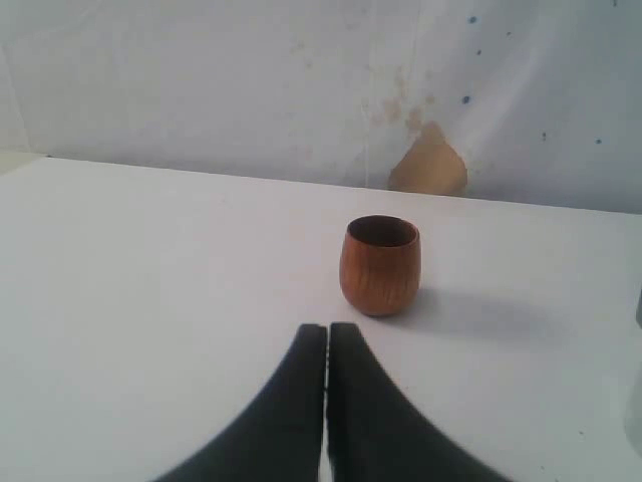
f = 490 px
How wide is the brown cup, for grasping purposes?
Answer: Best guess: 0.072 m.
